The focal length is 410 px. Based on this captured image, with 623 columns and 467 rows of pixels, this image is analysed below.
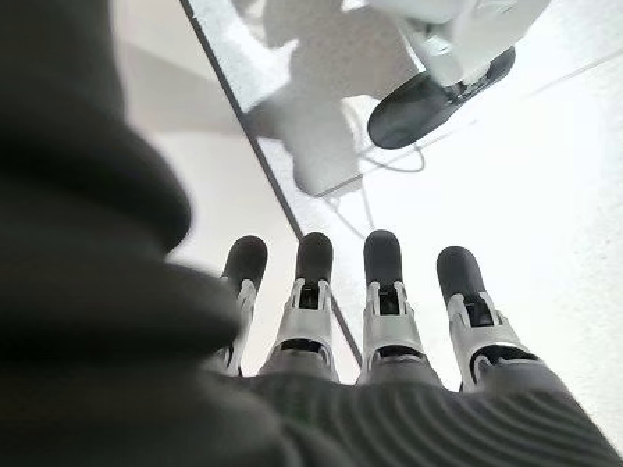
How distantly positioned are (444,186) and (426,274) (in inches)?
4.39

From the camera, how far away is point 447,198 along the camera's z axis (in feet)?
1.643

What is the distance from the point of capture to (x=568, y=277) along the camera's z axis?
19.10 inches

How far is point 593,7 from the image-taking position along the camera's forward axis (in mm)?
443

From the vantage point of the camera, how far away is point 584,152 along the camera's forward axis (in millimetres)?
462

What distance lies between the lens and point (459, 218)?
501mm

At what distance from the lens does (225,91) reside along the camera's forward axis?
52.1cm

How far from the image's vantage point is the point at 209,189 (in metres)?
0.378

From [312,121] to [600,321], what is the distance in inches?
16.74

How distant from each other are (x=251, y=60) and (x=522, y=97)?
0.318 metres

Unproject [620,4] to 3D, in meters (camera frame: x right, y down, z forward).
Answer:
(0.323, -0.239, 0.436)

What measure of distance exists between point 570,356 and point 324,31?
49.7cm

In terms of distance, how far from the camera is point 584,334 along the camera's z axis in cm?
49.2

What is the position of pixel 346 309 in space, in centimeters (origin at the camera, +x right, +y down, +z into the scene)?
(4.7, 10.2, 54.3)

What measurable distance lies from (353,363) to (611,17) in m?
0.485

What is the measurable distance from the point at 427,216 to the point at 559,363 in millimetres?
251

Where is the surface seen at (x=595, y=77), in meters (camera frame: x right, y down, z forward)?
(0.307, -0.169, 0.451)

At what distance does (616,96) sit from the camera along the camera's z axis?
0.449 metres
